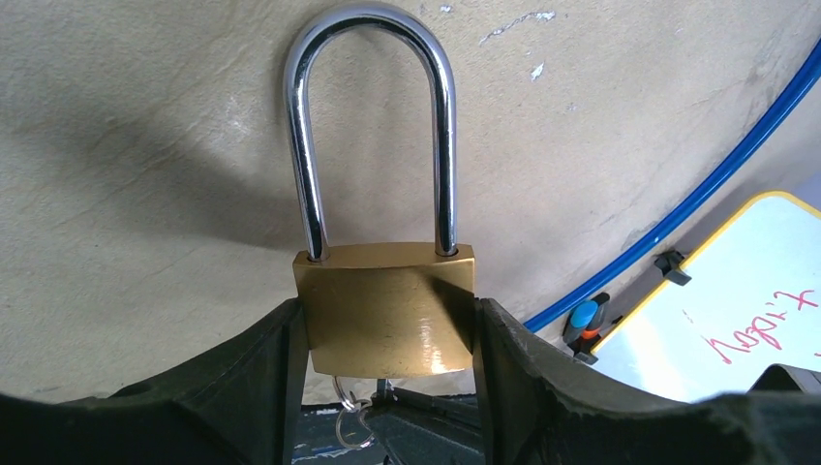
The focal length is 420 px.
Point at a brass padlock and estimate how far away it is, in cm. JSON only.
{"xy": [385, 293], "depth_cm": 12.9}
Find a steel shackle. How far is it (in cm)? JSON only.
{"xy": [411, 28], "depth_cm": 10.7}
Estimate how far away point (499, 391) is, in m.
0.117
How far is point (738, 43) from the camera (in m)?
0.216
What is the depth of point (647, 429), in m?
0.046
